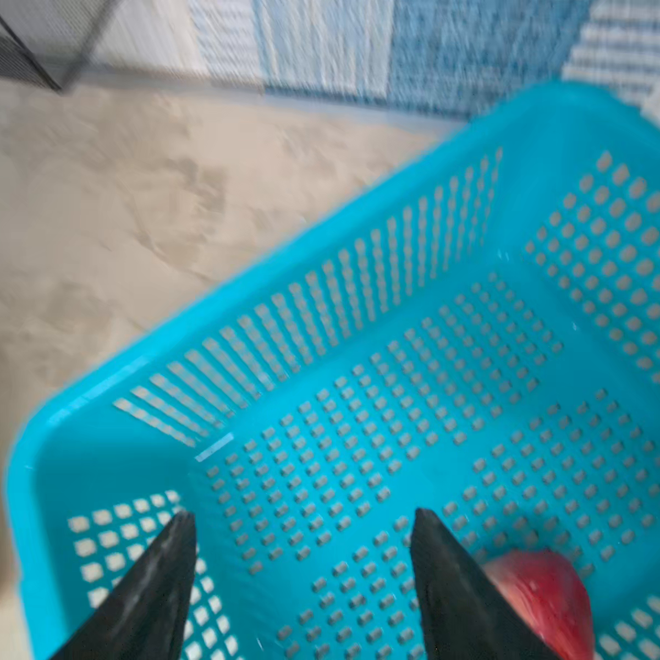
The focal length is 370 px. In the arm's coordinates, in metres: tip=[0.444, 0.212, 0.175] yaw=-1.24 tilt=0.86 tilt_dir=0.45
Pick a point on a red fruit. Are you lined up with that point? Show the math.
Red fruit: pixel (535, 578)
Where the gripper would land if lowered vertically: (331, 506)
Gap right in the image: about 0.102 m
Gap up in the image: about -0.029 m
Image right, in the arm's axes = (cos(yaw), sin(yaw)) = (cos(-1.24), sin(-1.24)) = (0.325, -0.946)
Image up, in the arm's axes = (-sin(yaw), cos(yaw)) = (0.946, 0.325)
Move = gap right * image right + gap up * image up = 0.102 * (0.325, -0.946) + (-0.029) * (0.946, 0.325) = (0.006, -0.106) m
Target = tip + move = (0.444, 0.212) + (0.006, -0.106) = (0.450, 0.106) m
Distance to move = sqrt(0.006^2 + (-0.106)^2) = 0.106 m
Lined up (within 0.02 m)? 0.106 >= 0.02, so no
